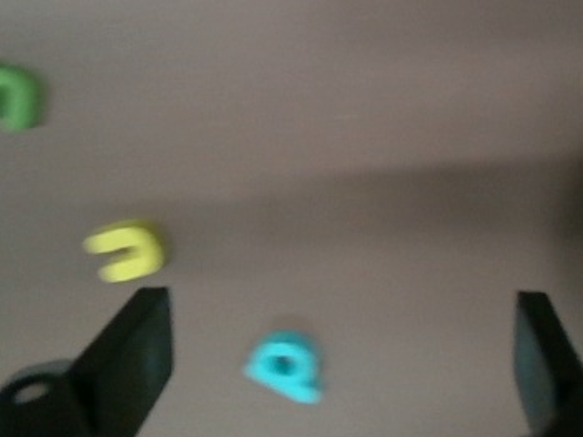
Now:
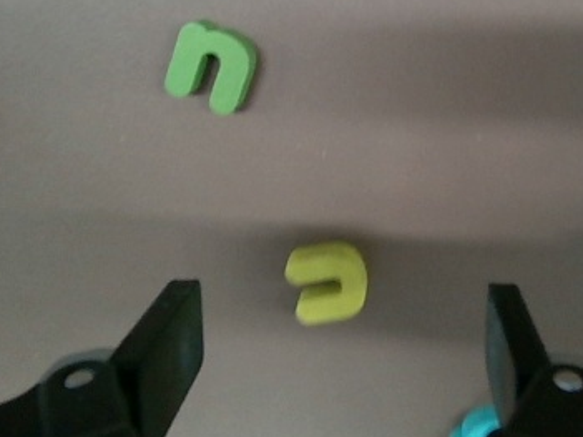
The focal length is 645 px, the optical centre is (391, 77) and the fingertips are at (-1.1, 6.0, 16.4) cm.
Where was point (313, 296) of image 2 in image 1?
[112, 262]
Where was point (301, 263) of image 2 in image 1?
[96, 238]
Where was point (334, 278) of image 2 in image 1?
[129, 247]
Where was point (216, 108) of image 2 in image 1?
[12, 127]
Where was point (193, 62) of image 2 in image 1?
out of view
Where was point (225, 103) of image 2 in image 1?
[18, 122]
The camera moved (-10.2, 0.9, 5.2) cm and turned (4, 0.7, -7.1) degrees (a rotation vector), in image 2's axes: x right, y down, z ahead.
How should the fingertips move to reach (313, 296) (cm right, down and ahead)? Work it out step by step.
In image 1: (112, 262)
Lens distortion: small
Without the rotation = (112, 262) rotated by (-4, -0.7, 7.1) degrees = (72, 275)
Parallax in x = 72 - 313 = -241 px
Pixels from centre = 72 - 391 = -319 px
Depth = (focal length * move right - pixels from centre * move ahead) / parallax = (645 * (-10.2) - (-319) * 5.2) / (-241) = (-6579 - (-1658.8)) / (-241) = -4920.2 / (-241) = 20.4 cm
Right of the camera = (x - centre x) * depth / focal length = (313 - 391) * 20.4 / 645 = -2.5 cm
Down from the camera = (y - centre y) * depth / focal length = (296 - 77) * 20.4 / 645 = 6.9 cm
Offset = (right, down, depth) - fingertips = (-2.5, 6.9, 20.4) - (-1.1, 6.0, 16.4) = (-1.4, 0.9, 4.0) cm
Is that point where the fingertips would close? no
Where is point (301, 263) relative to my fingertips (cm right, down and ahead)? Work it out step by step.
In image 1: (96, 238)
Lens distortion: small
Without the rotation = (96, 238) rotated by (-4, -0.7, 7.1) degrees = (60, 248)
Parallax in x = 60 - 301 = -241 px
Pixels from centre = 60 - 391 = -331 px
Depth = (focal length * move right - pixels from centre * move ahead) / parallax = (645 * (-10.2) - (-331) * 5.2) / (-241) = (-6579 - (-1721.2)) / (-241) = -4857.8 / (-241) = 20.2 cm
Right of the camera = (x - centre x) * depth / focal length = (301 - 391) * 20.2 / 645 = -2.8 cm
Down from the camera = (y - centre y) * depth / focal length = (263 - 77) * 20.2 / 645 = 5.8 cm
Offset = (right, down, depth) - fingertips = (-2.8, 5.8, 20.2) - (-1.1, 6.0, 16.4) = (-1.7, -0.2, 3.8) cm
Is that point where the fingertips would close? no
